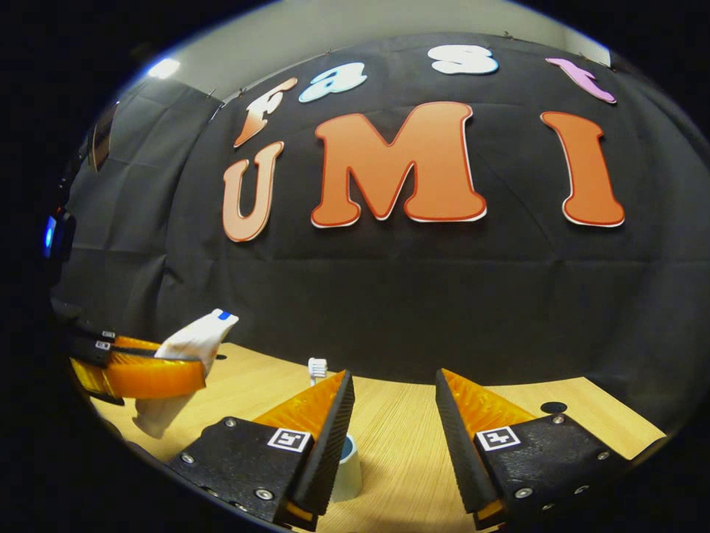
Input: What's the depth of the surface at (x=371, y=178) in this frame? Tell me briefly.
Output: I'd estimate 471 mm.
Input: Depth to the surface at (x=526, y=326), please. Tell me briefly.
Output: 348 mm or so.
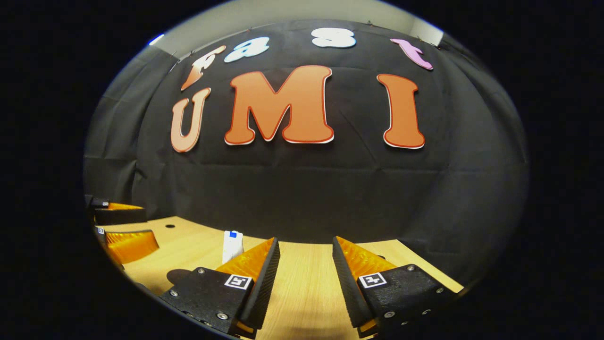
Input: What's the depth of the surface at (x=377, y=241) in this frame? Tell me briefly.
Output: I'd estimate 446 mm.
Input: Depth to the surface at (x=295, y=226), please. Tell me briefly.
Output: 484 mm or so.
